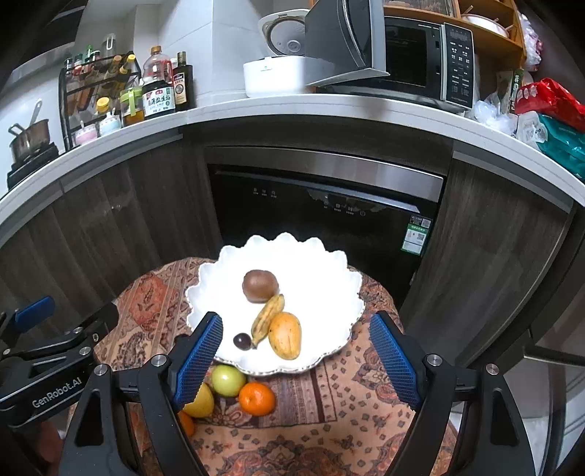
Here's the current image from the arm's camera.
(1) Does a band rising from the image's bottom edge touch the lemon before it touches the tiny tan fruit @ (285, 326)?
Solution: Yes.
(2) Sorting detections by x descending, would the lemon come after or before an object sitting exactly at the image centre?
Solution: After.
(3) Moving sideways at a steady speed, the lemon would exit the picture slowest by heading which way, right or left?
Solution: Right.
(4) Someone ordered these by distance from the lens, farthest first: the tiny tan fruit @ (285, 326), then the lemon. Is that wrong or correct?
Solution: Correct.
